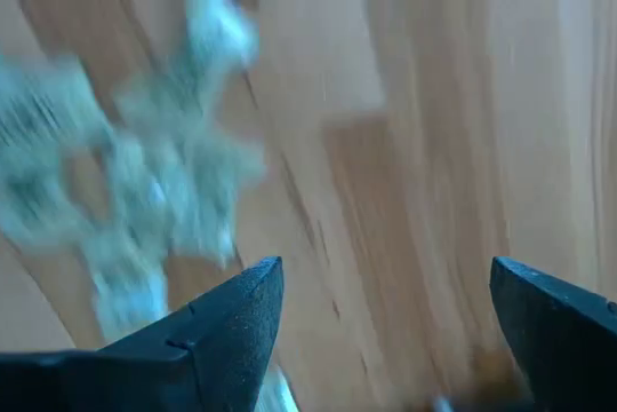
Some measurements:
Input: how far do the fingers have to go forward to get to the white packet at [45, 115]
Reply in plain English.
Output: About 5.8 cm, forward only.
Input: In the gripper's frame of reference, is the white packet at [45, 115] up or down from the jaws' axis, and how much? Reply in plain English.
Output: It's 3.8 cm up in the gripper's frame.
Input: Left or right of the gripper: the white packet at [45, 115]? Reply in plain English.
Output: Left!
